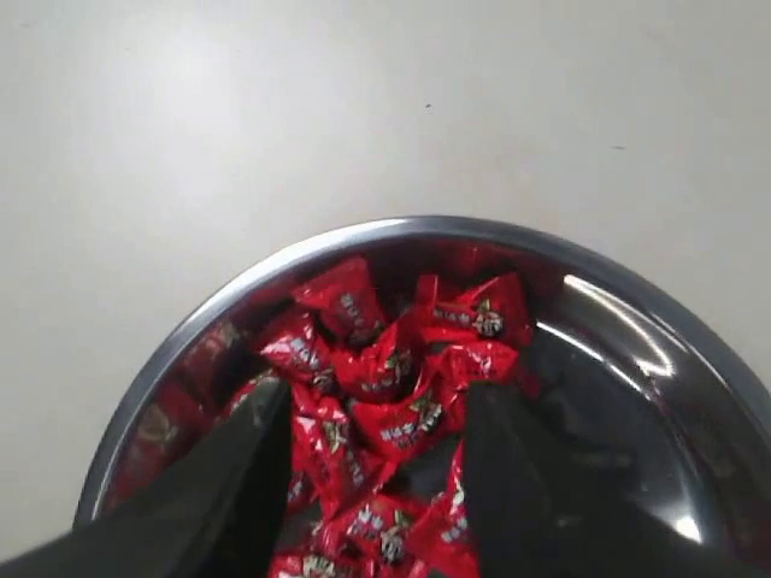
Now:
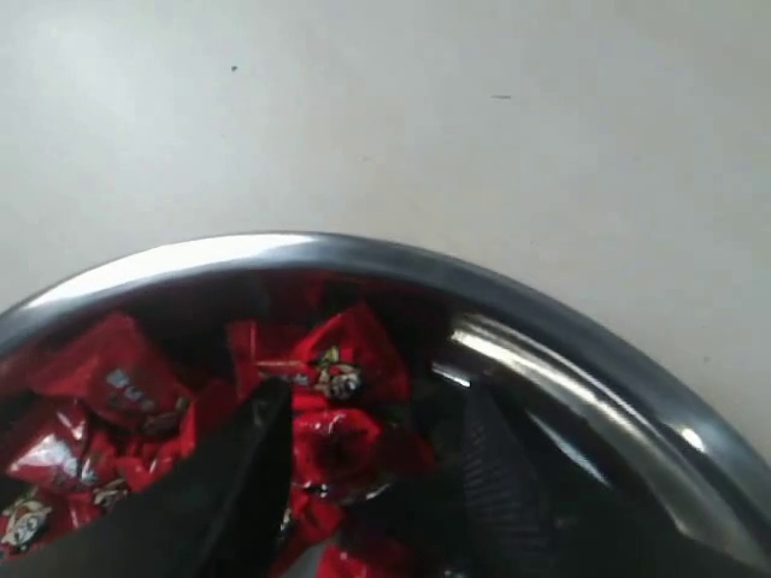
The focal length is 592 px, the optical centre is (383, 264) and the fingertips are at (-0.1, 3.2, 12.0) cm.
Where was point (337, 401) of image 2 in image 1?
[485, 337]
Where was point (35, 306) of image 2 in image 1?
[306, 244]
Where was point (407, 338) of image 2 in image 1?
[534, 302]
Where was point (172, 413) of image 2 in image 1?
[370, 331]
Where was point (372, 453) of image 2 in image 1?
[507, 372]
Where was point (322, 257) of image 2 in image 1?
[492, 236]
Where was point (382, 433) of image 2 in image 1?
[518, 357]
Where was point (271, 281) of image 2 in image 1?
[455, 248]
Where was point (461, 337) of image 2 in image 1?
[570, 306]
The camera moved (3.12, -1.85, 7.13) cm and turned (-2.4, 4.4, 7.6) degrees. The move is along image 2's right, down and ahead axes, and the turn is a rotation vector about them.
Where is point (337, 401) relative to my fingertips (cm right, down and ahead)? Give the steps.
Same point in image 1: (485, 337)
Lens distortion: small
Corrected for the turn = (485, 337) rotated by (2.4, -4.4, -7.6) degrees = (446, 300)
Shift in x = 446 - 337 = 109 px
Pixels from centre = 446 - 383 = 63 px
Depth = (focal length × move right - pixels from centre × move ahead) / shift = (592 × 3.12 - 63 × 7.13) / 109 = (1847.04 - 449.19) / 109 = 1397.85 / 109 = 12.8 cm
Right of the camera = (x - centre x) × depth / focal length = (337 - 383) × 12.8 / 592 = -1.0 cm
Down from the camera = (y - centre y) × depth / focal length = (401 - 264) × 12.8 / 592 = 3.0 cm
Offset = (right, down, depth) - fingertips = (-1.0, 3.0, 12.8) - (-0.1, 3.2, 12.0) = (-0.9, -0.2, 0.8) cm
If I closed now, would that point be between the fingertips? maybe
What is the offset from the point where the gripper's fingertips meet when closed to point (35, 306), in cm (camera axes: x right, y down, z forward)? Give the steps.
Same point in image 1: (306, 244)
Lens distortion: small
Corrected for the turn = (306, 244) rotated by (2.4, -4.4, -7.6) degrees = (255, 232)
Shift in x = 255 - 35 = 220 px
Pixels from centre = 255 - 383 = -128 px
Depth = (focal length × move right - pixels from centre × move ahead) / shift = (592 × 3.12 - (-128) × 7.13) / 220 = (1847.04 - (-912.64)) / 220 = 2759.68 / 220 = 12.5 cm
Right of the camera = (x - centre x) × depth / focal length = (35 - 383) × 12.5 / 592 = -7.3 cm
Down from the camera = (y - centre y) × depth / focal length = (306 - 264) × 12.5 / 592 = 0.9 cm
Offset = (right, down, depth) - fingertips = (-7.3, 0.9, 12.5) - (-0.1, 3.2, 12.0) = (-7.2, -2.3, 0.5) cm
If I closed now, would that point be between the fingertips? no
